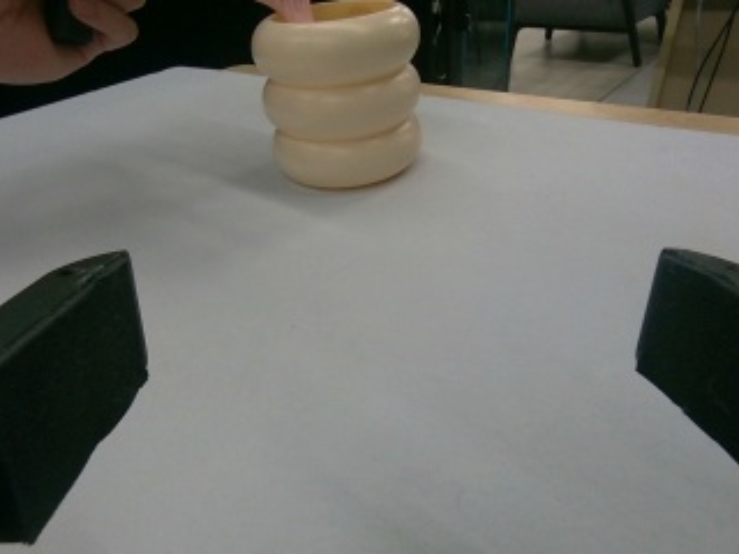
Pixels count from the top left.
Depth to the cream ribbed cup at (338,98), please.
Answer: 29.1 cm.
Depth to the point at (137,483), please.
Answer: 16.2 cm.
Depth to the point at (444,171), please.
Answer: 33.7 cm.
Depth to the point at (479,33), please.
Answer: 170.8 cm.
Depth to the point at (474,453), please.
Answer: 16.1 cm.
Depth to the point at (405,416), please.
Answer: 17.6 cm.
